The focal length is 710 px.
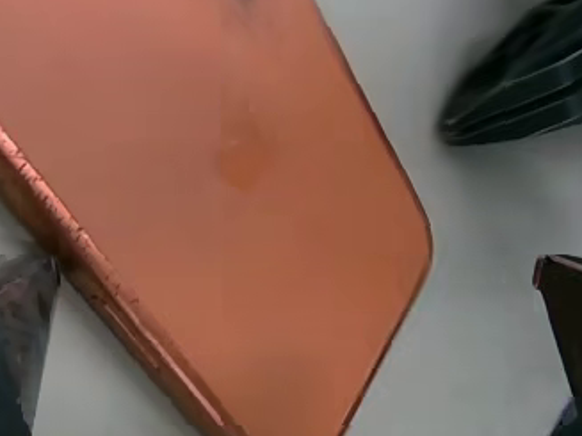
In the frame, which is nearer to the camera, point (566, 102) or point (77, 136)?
point (77, 136)

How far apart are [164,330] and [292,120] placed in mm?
46

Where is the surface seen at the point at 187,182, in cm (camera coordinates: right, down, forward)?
(-1.6, -0.5, 10.9)

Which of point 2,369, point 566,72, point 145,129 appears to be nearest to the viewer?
point 2,369

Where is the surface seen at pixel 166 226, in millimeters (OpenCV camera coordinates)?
(-19, 1, 105)

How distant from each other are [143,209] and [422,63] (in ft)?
0.292

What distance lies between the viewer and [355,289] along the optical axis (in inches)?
5.38

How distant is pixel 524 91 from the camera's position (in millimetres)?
164

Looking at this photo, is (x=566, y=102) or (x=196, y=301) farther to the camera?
(x=566, y=102)

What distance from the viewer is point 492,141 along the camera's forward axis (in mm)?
171

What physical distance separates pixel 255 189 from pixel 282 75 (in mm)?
22

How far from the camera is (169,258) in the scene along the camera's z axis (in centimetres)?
10.5

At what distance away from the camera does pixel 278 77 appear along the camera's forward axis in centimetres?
12.6

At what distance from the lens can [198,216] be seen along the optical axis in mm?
109

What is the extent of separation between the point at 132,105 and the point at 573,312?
0.219 ft

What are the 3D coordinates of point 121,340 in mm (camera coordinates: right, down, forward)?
(-26, 19, 105)

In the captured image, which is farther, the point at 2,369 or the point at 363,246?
the point at 363,246

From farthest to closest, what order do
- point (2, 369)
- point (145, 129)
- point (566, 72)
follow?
point (566, 72)
point (145, 129)
point (2, 369)

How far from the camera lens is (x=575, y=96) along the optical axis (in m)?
0.167

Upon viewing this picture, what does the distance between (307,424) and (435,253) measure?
5.6cm

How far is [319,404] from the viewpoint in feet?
0.415

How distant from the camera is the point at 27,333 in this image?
79mm
